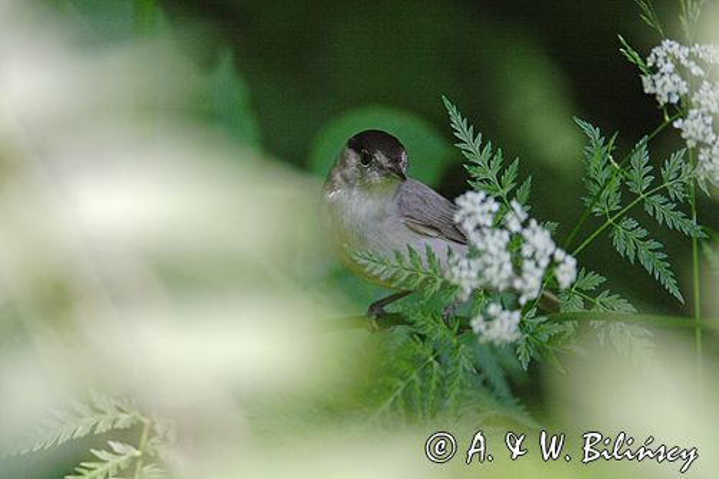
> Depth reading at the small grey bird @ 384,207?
574 mm
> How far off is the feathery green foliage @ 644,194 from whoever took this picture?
529 mm
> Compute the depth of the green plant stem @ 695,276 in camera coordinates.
550 mm
